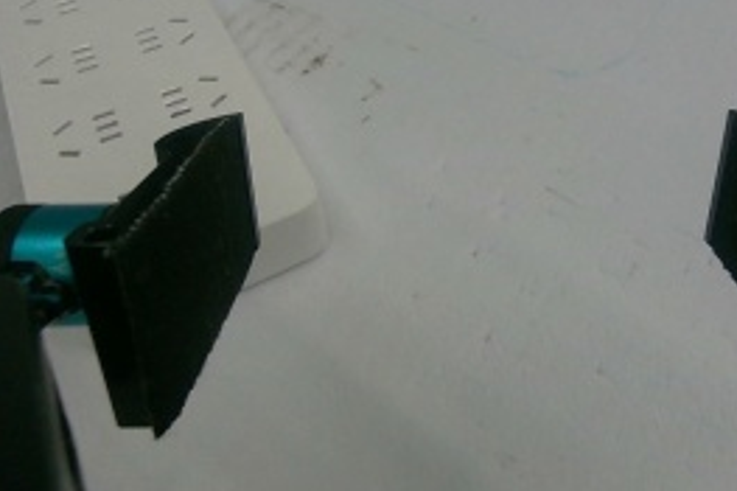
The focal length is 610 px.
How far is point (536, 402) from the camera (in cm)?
19.3
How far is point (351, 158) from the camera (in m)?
0.253
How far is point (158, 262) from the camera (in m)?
0.078
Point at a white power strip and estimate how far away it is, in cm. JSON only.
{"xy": [121, 65], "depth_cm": 24.1}
